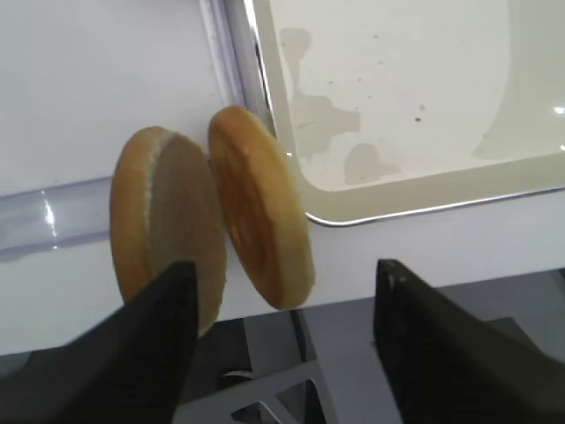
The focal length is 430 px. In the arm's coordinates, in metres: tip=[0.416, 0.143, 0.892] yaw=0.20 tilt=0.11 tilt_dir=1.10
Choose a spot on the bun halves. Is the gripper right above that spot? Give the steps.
Bun halves: at (212, 213)
Spot straight below the gripper: (279, 245)
Gap right in the picture ≈ -0.028 m
Gap up in the picture ≈ -0.010 m, ignoring height (the point only appears above the landing spot because of the viewpoint)
Picture right, in the arm's axes = (cos(yaw), sin(yaw)) = (cos(0.20), sin(0.20)) = (0.980, 0.199)
Picture up, in the arm's axes = (-sin(yaw), cos(yaw)) = (-0.199, 0.980)
Move = gap right × picture right + gap up × picture up = -0.028 × (0.980, 0.199) + (-0.010) × (-0.199, 0.980) = (-0.025, -0.015) m
Goal = tip + move = (0.416, 0.143) + (-0.025, -0.015) = (0.391, 0.128) m
Length of the move = √((-0.025)² + (-0.015)²) = 0.029 m
Lined up (within 0.02 m)? 0.029 ≥ 0.02, so no
